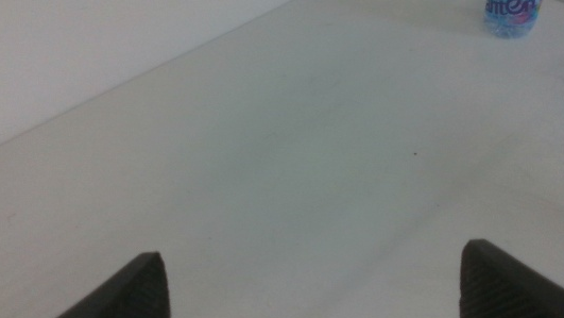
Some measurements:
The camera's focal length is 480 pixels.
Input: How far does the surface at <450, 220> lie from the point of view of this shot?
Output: 420 mm
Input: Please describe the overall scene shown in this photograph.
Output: The photograph shows a plain, pale surface that is mostly bare, with a lighter area across the upper left. Part of a labelled bottle is visible at the top right, and two dark gripper fingers intrude at the bottom edge.
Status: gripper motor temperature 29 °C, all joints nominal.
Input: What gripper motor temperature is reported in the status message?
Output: The reported gripper motor temperature is 29 °C.
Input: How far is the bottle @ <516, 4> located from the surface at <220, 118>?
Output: 372 mm
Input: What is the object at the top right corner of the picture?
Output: It appears to be the lower part of a clear bottle with a blue and pink label.
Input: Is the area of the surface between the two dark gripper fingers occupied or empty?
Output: It is empty.
